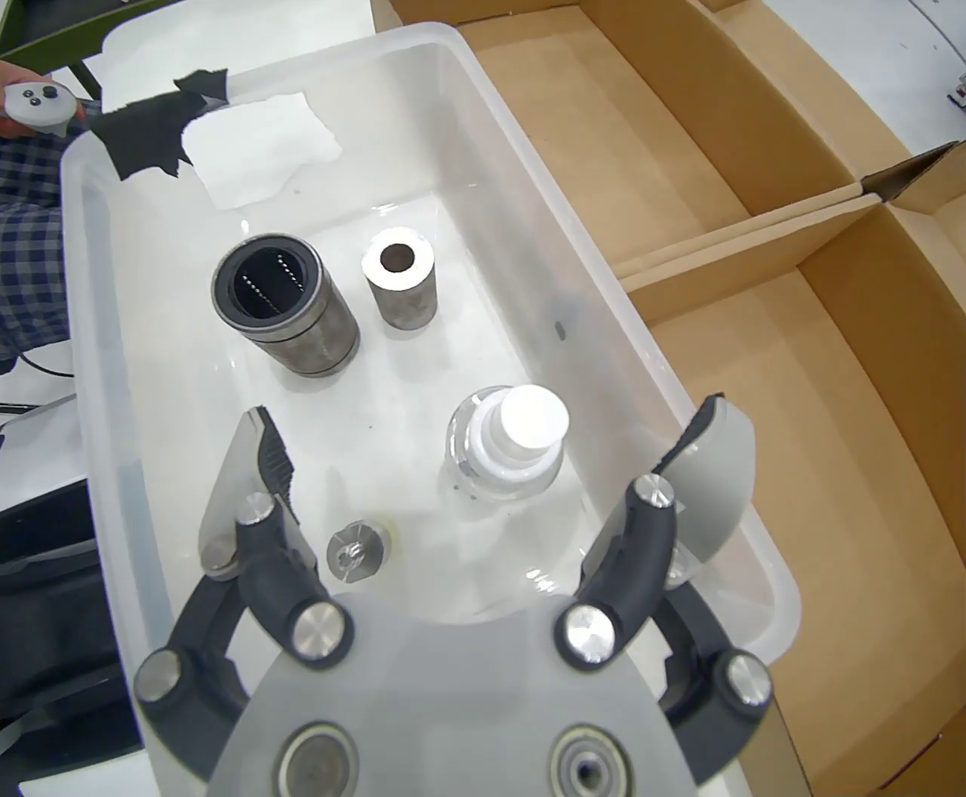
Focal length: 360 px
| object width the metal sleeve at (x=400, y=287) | 3.4 centimeters |
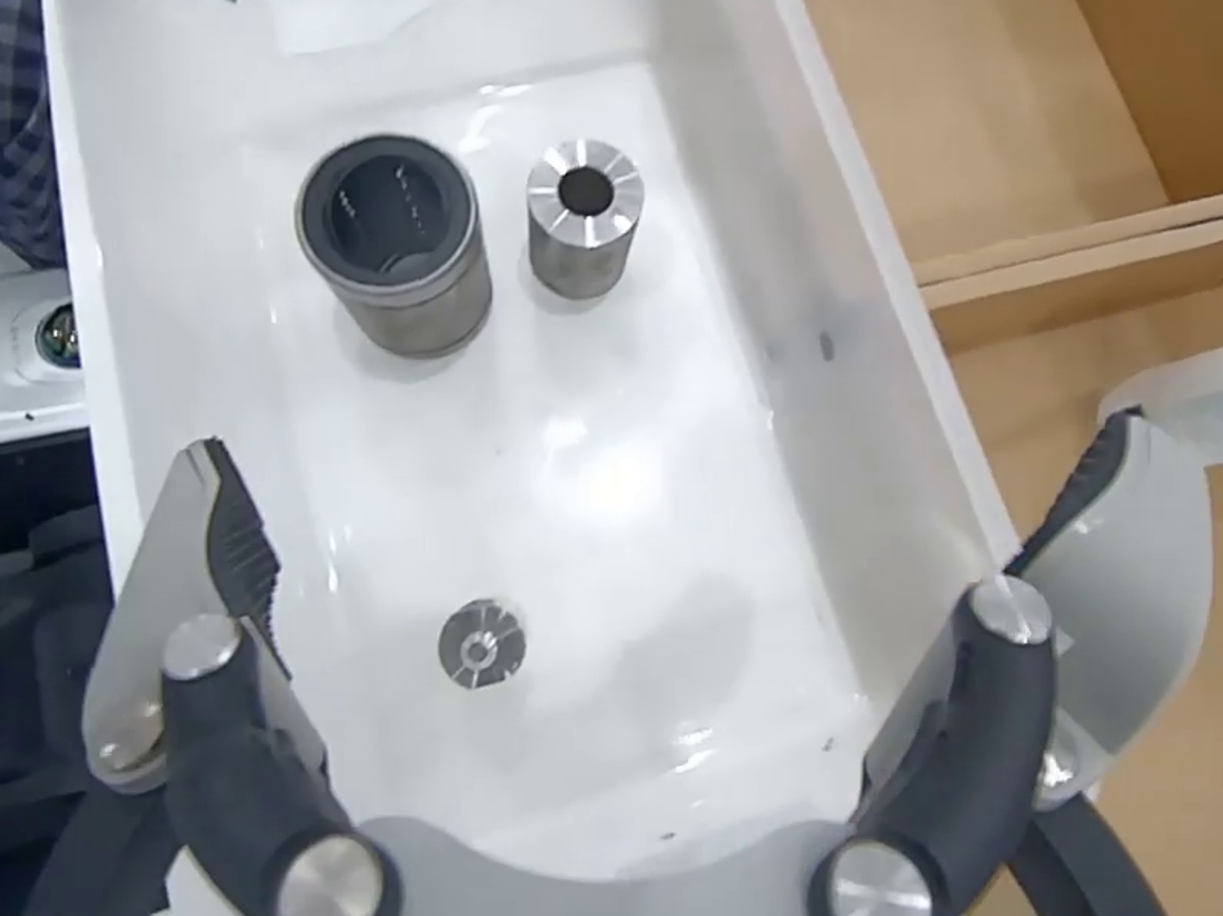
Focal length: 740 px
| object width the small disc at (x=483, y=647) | 2.4 centimeters |
